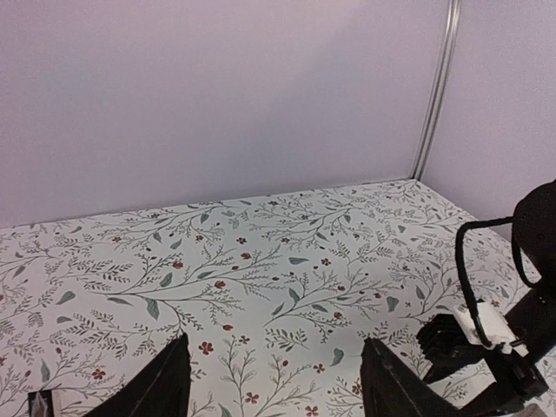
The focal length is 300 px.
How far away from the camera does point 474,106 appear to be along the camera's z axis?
664 millimetres

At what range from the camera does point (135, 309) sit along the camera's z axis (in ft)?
1.094

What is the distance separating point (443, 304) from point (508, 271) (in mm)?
234

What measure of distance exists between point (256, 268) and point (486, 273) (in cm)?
43.7

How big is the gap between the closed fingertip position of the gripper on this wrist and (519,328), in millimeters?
219

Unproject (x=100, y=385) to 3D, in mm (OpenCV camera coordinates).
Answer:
(-184, 190, 234)

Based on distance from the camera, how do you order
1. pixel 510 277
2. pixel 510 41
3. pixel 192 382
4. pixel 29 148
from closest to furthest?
pixel 192 382 → pixel 29 148 → pixel 510 277 → pixel 510 41

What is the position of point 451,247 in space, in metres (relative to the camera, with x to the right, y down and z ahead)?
(0.363, 0.088, 0.534)

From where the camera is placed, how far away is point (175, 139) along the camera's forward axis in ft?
1.670

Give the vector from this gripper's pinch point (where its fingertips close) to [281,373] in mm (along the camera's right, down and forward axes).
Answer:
(6, 131, 193)

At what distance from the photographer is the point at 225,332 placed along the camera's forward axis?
327mm

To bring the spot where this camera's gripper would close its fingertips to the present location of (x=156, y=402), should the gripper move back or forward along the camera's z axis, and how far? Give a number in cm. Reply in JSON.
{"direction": "back", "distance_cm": 3.0}

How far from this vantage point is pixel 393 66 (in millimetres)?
644

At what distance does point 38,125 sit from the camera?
1.234 ft

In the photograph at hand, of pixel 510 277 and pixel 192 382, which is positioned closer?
pixel 192 382

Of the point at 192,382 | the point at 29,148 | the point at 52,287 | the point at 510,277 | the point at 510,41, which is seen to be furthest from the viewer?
the point at 510,41

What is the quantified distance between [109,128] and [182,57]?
0.173 m

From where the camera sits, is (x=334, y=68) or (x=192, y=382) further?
(x=334, y=68)

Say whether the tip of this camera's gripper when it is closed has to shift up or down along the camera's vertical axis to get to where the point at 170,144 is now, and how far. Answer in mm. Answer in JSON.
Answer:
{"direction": "up", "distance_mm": 161}

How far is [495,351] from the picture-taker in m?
0.172

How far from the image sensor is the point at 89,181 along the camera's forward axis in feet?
1.531

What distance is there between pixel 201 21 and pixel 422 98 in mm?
634

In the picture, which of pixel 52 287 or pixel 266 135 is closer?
pixel 52 287

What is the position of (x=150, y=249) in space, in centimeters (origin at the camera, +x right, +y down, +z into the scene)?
(-19.8, 7.2, 43.9)

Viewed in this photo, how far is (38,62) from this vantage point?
1.082ft

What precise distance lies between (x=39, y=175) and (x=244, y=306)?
42.6 cm

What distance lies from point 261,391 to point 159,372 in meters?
0.245
